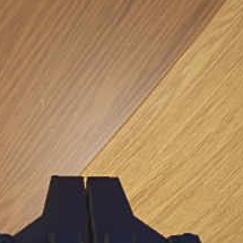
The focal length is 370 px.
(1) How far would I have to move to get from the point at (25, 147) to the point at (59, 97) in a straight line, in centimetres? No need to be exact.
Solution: About 4 centimetres.
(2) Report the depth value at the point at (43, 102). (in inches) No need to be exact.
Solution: About 8 inches.
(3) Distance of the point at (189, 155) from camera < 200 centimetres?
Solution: Yes.
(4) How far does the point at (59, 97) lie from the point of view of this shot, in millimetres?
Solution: About 203 millimetres.
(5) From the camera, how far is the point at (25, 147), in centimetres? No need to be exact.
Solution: About 22 centimetres.
